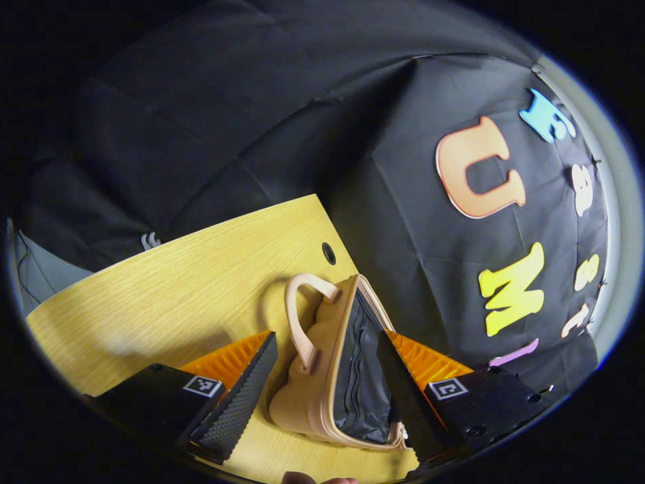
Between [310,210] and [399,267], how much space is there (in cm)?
29.9

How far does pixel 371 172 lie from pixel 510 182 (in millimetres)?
410

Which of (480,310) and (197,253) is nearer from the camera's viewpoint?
(197,253)

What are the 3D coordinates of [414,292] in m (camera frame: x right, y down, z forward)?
(0.265, 0.166, 0.564)

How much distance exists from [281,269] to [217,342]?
141mm

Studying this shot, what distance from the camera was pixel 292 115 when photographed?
1.425 ft

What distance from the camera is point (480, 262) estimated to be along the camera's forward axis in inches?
19.18

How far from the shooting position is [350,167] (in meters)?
0.49

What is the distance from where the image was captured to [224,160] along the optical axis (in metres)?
0.48

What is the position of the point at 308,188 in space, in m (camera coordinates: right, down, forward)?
(-0.039, -0.161, 0.551)

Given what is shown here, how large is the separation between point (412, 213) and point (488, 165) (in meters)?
0.28

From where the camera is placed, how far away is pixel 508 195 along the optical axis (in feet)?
1.35

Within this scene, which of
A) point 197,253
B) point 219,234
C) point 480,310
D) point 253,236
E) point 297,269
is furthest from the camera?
point 480,310

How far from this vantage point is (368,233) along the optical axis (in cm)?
54.2

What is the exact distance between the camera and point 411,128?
42.1 centimetres

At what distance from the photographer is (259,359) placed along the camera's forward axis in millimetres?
98

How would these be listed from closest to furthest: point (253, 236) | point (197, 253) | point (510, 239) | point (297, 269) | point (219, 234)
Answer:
point (197, 253) < point (219, 234) < point (253, 236) < point (297, 269) < point (510, 239)

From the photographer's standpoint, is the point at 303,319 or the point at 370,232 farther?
the point at 370,232

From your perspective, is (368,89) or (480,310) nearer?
(368,89)

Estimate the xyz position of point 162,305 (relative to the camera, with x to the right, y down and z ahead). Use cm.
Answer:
(-11.4, 5.0, 11.3)

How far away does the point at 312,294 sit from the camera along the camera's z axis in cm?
29.3

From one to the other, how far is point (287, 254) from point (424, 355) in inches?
9.07

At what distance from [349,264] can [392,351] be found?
423 millimetres
